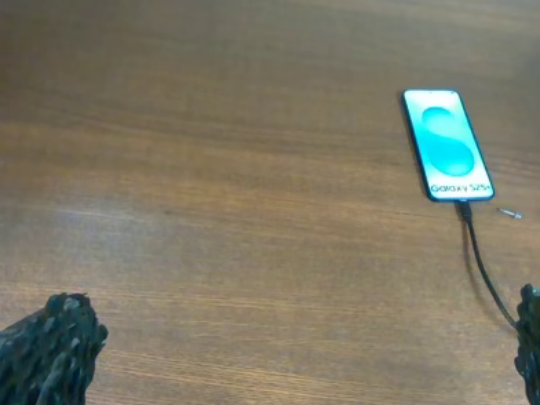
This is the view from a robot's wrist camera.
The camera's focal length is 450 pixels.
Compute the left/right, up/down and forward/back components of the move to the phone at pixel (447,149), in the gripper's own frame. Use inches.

Right: 6.0 inches, down: 5.6 inches, forward: 15.5 inches.

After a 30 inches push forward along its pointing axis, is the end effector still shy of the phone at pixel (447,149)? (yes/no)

No.

